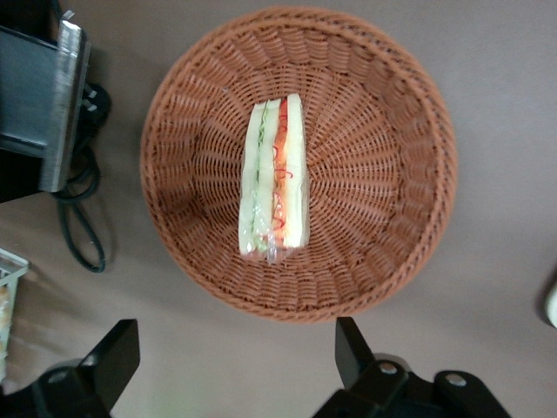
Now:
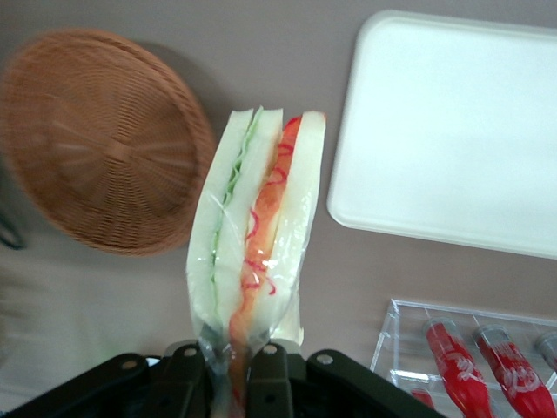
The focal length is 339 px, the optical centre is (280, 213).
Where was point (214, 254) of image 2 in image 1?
moved
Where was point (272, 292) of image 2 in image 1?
moved
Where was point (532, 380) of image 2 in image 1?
out of view
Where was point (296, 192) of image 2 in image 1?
moved
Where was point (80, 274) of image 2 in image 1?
[162, 318]
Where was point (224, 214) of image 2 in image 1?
moved
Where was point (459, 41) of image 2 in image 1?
out of view
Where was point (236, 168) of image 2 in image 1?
moved
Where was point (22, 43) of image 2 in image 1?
[207, 19]
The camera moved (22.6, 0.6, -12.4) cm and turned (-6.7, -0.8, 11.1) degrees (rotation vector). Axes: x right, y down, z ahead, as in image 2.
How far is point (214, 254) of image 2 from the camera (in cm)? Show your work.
In image 1: it moved, so can't triangulate
Estimated depth ≈ 12.2 cm
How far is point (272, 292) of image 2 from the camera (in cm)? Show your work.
In image 1: it moved, so can't triangulate
Estimated depth ≈ 11.8 cm
